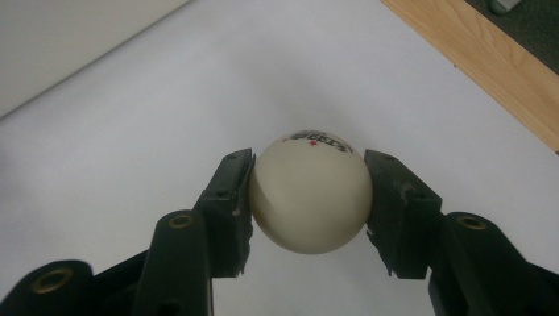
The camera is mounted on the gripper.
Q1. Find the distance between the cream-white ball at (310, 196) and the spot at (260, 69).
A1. approximately 21.6 centimeters

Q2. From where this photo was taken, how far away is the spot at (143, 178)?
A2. approximately 23.5 centimeters

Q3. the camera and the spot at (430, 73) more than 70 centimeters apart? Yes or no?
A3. no

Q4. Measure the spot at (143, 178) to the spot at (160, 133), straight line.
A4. approximately 4.0 centimeters

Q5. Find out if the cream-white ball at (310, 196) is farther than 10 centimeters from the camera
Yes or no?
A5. no

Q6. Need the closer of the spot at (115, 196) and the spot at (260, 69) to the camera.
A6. the spot at (115, 196)

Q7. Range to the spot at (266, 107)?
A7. approximately 25.6 centimeters

